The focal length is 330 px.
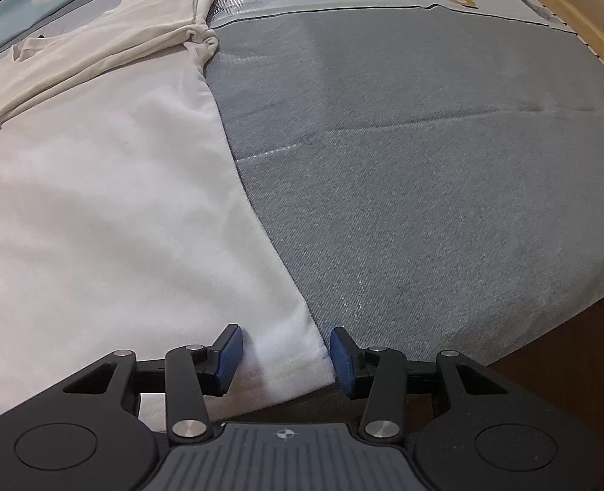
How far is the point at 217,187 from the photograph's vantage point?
0.667ft

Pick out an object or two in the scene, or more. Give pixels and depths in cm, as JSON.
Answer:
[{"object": "grey cover", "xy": [421, 160], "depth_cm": 21.9}, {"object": "shirt", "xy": [93, 203], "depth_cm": 19.9}]

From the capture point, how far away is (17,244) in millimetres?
189

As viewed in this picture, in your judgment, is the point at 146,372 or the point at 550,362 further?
the point at 550,362

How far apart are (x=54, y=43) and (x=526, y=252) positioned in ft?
2.00

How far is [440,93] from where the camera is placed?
0.825 ft

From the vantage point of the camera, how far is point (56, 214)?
197 mm

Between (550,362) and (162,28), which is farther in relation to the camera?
(162,28)

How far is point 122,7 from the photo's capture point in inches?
12.95

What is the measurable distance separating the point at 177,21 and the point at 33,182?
214mm

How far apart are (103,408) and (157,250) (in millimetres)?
142

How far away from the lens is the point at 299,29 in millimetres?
291

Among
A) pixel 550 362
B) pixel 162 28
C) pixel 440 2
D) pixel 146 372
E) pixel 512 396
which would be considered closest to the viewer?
pixel 512 396

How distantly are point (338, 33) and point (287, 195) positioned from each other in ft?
0.69

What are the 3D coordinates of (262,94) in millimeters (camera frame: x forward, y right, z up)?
(245, -31, 122)

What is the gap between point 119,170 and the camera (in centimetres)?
20.8

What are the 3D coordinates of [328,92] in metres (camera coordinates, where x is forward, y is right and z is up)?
(0.246, 0.022, 0.124)

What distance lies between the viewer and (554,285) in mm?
181
